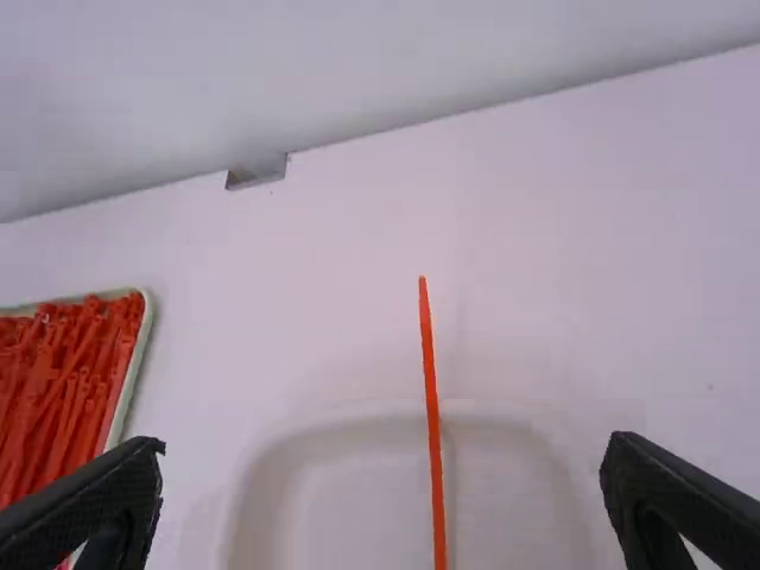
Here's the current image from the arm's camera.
Aiming the tool tip at the white bowl near [322, 486] without moving forward requires 0.037m left and 0.158m down.
Along the gripper's pointing direction, the white bowl near [322, 486] lies ahead of the fingertips by 0.132m.
